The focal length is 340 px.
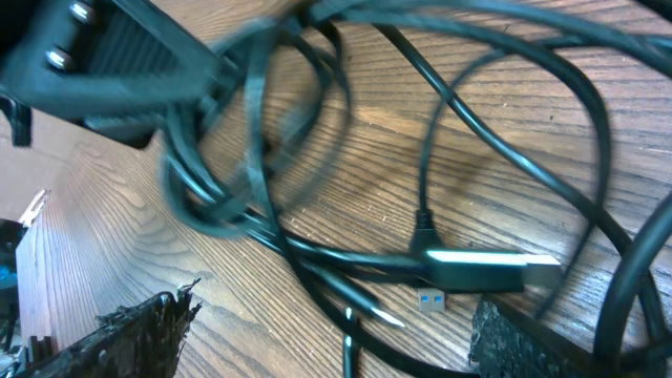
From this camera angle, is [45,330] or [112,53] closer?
[112,53]

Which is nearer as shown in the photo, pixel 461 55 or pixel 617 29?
pixel 617 29

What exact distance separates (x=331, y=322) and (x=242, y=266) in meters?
0.09

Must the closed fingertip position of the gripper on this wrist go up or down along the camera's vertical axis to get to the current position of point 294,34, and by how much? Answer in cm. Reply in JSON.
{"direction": "up", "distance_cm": 9.0}

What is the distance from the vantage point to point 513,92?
17.8 centimetres

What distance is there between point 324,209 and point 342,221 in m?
0.02

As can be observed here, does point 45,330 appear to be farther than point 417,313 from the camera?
Yes

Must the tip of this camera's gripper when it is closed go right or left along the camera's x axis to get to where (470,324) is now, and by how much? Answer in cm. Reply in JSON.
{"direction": "right", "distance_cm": 6.1}

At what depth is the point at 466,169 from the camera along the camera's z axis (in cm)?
17.8

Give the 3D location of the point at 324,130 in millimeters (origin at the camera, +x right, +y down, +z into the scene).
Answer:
(-6, -42, 256)

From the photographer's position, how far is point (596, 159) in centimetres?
14.4

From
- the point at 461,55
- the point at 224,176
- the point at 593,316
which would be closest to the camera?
the point at 593,316

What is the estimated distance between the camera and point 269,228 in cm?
12.5

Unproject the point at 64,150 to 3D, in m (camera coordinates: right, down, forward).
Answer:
(-0.563, -0.077, 0.707)

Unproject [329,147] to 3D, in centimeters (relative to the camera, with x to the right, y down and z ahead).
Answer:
(-0.3, -2.9, 24.7)

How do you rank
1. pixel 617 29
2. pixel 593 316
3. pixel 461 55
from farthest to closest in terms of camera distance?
1. pixel 461 55
2. pixel 617 29
3. pixel 593 316

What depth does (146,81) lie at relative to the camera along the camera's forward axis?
131 mm

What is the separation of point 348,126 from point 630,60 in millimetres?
153

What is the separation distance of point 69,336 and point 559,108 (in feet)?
1.68

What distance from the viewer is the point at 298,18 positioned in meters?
0.12

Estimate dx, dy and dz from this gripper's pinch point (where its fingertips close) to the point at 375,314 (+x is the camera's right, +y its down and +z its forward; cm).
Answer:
(2.2, 3.1, 8.3)

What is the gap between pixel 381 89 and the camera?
23.7 centimetres

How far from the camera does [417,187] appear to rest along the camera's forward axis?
19.1cm

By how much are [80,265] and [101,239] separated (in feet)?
0.17

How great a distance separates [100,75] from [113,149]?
49.5 centimetres

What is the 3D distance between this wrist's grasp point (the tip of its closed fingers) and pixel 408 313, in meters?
0.09

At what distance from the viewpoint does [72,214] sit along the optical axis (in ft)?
1.81
